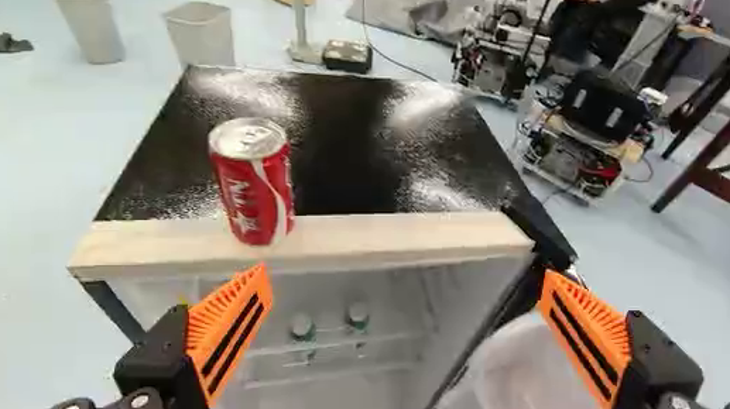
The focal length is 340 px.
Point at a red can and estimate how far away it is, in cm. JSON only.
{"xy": [253, 184], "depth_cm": 27.0}
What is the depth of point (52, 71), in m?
1.832
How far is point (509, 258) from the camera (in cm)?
41.2
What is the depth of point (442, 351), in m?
0.662
